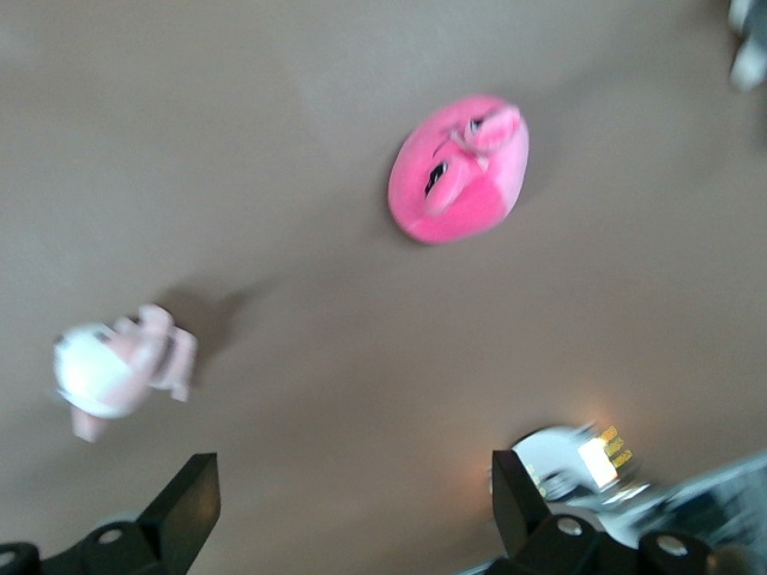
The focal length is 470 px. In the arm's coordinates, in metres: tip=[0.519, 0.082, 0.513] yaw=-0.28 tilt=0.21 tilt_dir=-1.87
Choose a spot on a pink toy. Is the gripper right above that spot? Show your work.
Pink toy: pixel (459, 167)
Going straight down, the gripper lands at: (376, 213)
Error right in the image: about 0.088 m
Error up in the image: about 0.073 m
Image right, in the arm's axes = (cos(yaw), sin(yaw)) = (cos(-0.28), sin(-0.28)) = (0.961, -0.276)
Image up, in the arm's axes = (-sin(yaw), cos(yaw)) = (0.276, 0.961)
Move = error right * image right + error up * image up = 0.088 * (0.961, -0.276) + 0.073 * (0.276, 0.961) = (0.105, 0.046) m
Goal = tip + move = (0.519, 0.082) + (0.105, 0.046) = (0.624, 0.128) m
Length of the move = sqrt(0.105^2 + 0.046^2) = 0.115 m
Lined up (within 0.02 m)? 0.115 >= 0.02, so no
